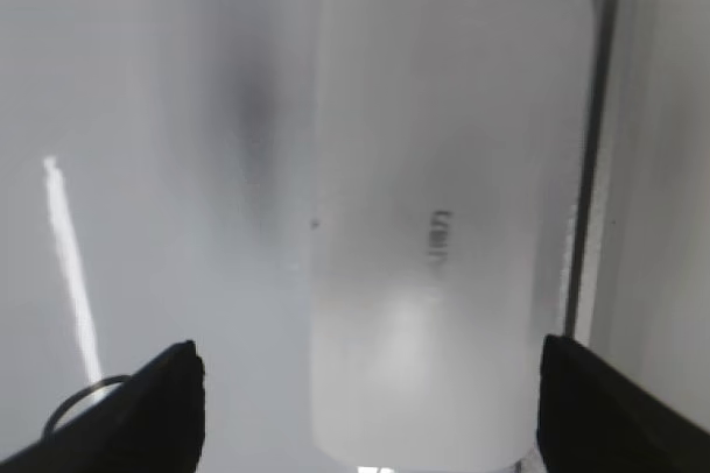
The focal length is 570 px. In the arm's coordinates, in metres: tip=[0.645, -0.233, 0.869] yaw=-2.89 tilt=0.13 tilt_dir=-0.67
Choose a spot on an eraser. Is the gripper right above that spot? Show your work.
Eraser: at (443, 234)
Going straight down, the gripper lands at: (378, 305)
Offset right in the picture ~ 0.018 m
Offset up in the picture ~ 0.020 m
Picture right, in the arm's axes = (cos(yaw), sin(yaw)) = (cos(-2.89), sin(-2.89)) = (-0.969, -0.249)
Picture up, in the arm's axes = (-sin(yaw), cos(yaw)) = (0.249, -0.969)
Move = offset right * picture right + offset up * picture up = 0.018 * (-0.969, -0.249) + 0.020 * (0.249, -0.969) = (-0.012, -0.024) m
New position = tip + move = (0.645, -0.233) + (-0.012, -0.024) = (0.633, -0.257) m
Distance to move = sqrt((-0.012)**2 + (-0.024)**2) = 0.027 m
Lined up (within 0.02 m)? 0.027 >= 0.02, so no
